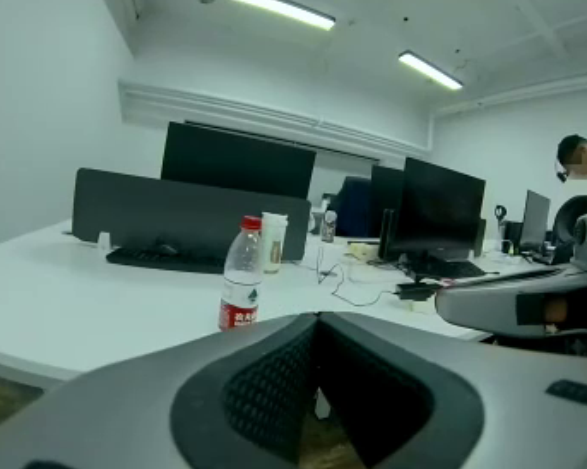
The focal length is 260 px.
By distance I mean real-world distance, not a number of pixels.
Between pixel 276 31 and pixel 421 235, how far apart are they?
3535 mm

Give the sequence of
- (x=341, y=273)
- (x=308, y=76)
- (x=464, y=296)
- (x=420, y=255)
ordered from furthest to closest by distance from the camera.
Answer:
(x=308, y=76), (x=420, y=255), (x=341, y=273), (x=464, y=296)

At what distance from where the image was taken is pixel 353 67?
3536mm

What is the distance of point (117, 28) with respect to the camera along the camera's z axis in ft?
6.370

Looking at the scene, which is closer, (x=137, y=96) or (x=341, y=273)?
(x=341, y=273)

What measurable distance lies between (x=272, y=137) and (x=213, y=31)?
1.786 meters

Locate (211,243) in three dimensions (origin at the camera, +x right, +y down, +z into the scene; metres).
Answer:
(-0.281, 0.036, 0.874)

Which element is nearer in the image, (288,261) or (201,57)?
(288,261)

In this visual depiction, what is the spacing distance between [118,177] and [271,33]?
3.505 m

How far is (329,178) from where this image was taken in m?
3.991

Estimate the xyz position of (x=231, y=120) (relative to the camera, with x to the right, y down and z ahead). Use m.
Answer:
(-0.859, -1.524, 3.232)

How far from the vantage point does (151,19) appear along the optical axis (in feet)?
8.455

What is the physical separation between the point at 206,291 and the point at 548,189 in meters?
3.892

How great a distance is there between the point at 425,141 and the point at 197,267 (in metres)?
4.755

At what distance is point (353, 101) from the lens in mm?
3654

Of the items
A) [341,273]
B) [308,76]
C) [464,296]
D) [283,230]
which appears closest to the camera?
[464,296]

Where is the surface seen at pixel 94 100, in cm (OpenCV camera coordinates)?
(-201.7, -124.7, 200.6)

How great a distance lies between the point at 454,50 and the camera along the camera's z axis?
2.658 meters

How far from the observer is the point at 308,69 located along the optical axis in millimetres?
3349

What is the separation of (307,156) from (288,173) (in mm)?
113

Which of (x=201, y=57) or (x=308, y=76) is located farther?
(x=308, y=76)

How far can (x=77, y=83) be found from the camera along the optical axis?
1611 millimetres

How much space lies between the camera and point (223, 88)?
121.21 inches
